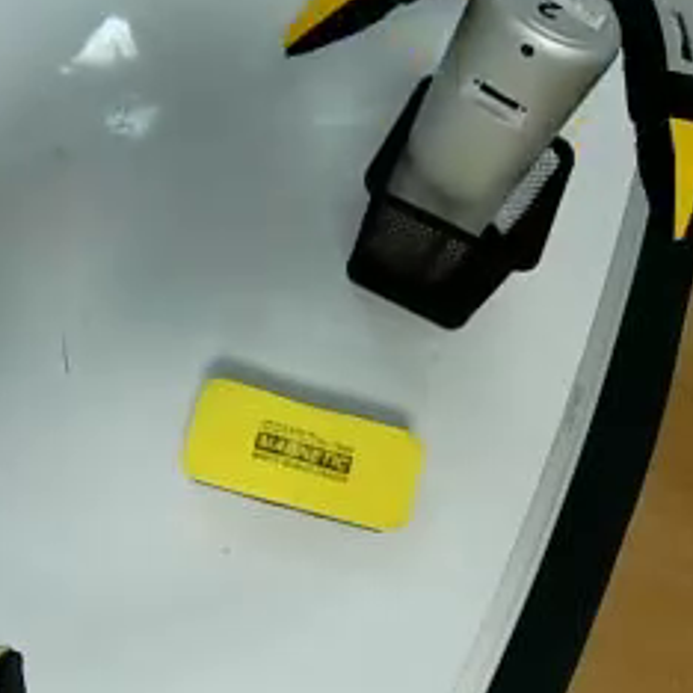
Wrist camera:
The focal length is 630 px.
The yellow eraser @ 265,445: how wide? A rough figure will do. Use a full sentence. To fit around the yellow eraser @ 265,445, the fingers should spread 2 inches.
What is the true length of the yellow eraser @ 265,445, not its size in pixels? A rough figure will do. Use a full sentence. The overall length of the yellow eraser @ 265,445 works out to 4 inches.
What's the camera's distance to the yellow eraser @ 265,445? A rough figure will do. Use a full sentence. The yellow eraser @ 265,445 is at a depth of 11 inches.
